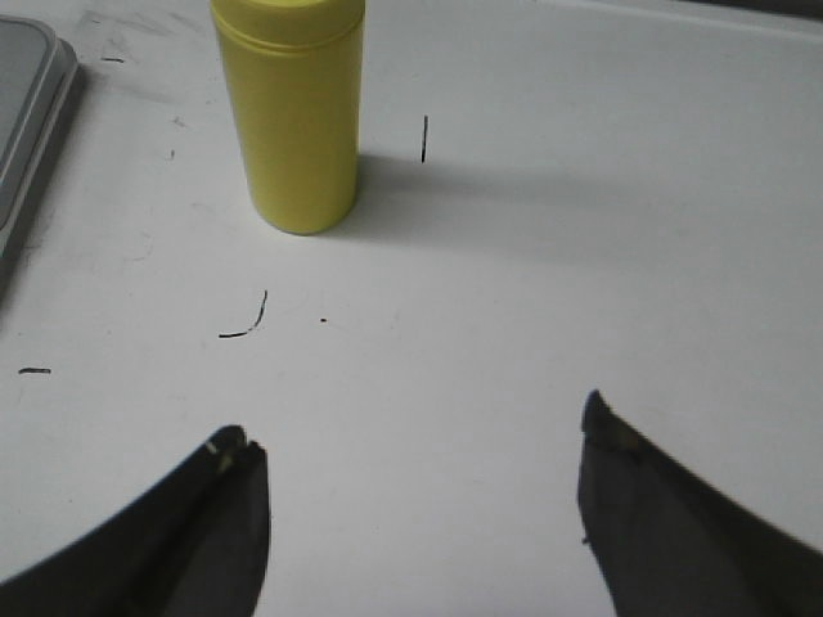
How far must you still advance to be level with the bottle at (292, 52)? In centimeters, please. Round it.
17 centimeters.
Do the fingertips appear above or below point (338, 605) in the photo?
Above.
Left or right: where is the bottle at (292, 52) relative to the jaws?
Left.
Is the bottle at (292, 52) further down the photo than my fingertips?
No.
